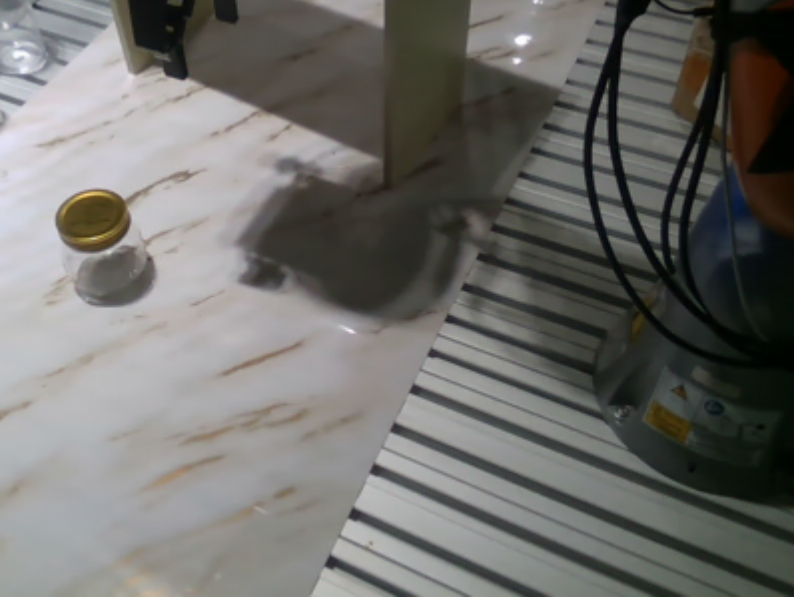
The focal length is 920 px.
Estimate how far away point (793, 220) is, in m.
0.516
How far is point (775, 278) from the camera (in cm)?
66.0
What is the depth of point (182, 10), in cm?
76.5
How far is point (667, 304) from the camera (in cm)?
71.5
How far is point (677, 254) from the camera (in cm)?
70.9
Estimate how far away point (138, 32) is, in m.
0.757
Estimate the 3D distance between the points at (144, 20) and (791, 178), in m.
0.490
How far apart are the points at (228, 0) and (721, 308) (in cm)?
49.7
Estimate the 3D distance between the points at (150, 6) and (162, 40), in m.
0.032
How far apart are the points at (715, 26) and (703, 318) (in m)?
0.245
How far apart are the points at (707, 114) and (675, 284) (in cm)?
19.0
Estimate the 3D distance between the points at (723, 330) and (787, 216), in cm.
17.9
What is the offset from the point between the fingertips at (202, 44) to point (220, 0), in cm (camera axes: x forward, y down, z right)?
1.0, -4.3, 1.5
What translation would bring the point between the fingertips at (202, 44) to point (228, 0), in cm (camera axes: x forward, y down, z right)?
0.6, -4.2, 2.3
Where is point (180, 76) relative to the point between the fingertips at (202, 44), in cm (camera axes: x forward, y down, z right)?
-3.2, 3.5, -1.5
